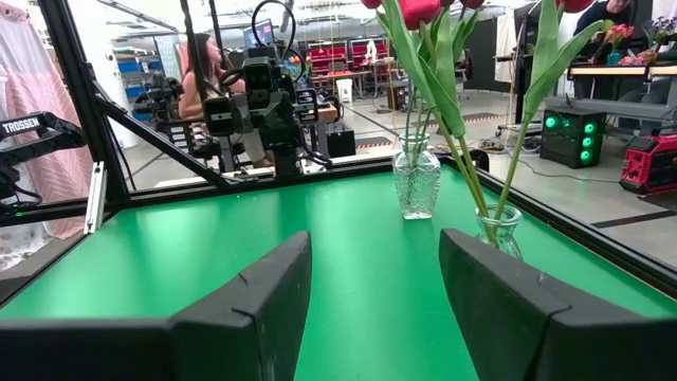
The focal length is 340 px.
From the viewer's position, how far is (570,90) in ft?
11.799

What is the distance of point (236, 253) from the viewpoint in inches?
20.26

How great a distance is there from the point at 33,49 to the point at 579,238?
415.0 centimetres

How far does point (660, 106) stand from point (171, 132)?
147.84 inches

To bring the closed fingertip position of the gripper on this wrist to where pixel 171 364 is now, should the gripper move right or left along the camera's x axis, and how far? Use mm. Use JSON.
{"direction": "left", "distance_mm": 29}

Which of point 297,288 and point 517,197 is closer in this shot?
point 297,288

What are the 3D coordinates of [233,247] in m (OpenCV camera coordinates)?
(-0.161, 0.088, 0.533)

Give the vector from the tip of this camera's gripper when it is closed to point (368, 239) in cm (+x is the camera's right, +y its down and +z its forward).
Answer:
(3.6, 5.5, 40.3)

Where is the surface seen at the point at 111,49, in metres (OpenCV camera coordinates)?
(-3.069, -1.914, 4.645)

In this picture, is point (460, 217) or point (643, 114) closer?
point (460, 217)

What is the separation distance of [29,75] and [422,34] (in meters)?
3.816

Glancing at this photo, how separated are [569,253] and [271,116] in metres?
0.460

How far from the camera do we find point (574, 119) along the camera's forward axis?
3.214 metres

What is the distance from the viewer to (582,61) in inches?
132.25

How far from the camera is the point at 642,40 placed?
3.038m

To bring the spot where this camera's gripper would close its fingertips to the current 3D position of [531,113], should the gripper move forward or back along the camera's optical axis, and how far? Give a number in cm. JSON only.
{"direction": "forward", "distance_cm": 19.1}

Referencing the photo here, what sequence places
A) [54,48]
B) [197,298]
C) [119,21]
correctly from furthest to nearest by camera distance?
[119,21]
[54,48]
[197,298]

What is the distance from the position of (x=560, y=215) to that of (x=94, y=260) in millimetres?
698

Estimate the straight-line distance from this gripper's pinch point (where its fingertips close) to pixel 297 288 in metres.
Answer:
0.033

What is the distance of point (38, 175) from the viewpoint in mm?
2783

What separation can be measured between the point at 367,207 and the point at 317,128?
1.647 m

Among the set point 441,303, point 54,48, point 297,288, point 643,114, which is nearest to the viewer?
point 297,288

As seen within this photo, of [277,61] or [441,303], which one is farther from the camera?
[277,61]

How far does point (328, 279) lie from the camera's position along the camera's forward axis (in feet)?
1.395

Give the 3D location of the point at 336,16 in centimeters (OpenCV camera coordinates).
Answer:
(-0.7, -240.4, 475.6)

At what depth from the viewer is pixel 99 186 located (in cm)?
70.4

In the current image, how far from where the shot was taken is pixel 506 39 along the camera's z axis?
4.696 metres
